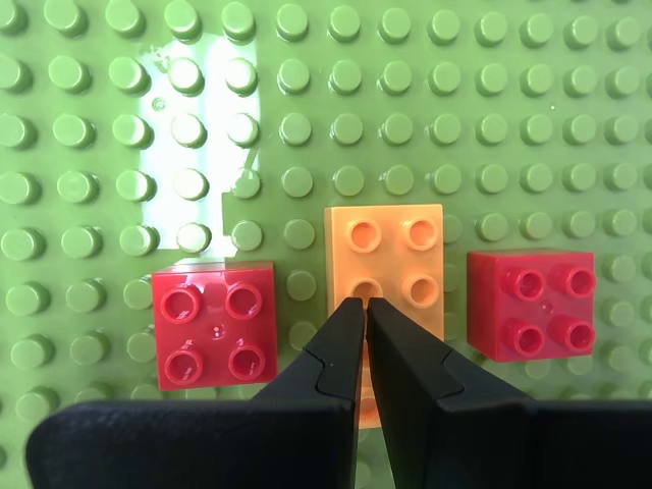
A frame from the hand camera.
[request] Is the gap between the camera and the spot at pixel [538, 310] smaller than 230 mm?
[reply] Yes
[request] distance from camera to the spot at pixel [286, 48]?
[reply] 116 mm
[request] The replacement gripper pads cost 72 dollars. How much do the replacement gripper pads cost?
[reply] 72 dollars
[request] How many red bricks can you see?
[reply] You can see two red bricks.
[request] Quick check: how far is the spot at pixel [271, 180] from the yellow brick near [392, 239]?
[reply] 40 mm
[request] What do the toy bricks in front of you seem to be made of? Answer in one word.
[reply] Plastic
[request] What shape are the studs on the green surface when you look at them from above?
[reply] Round
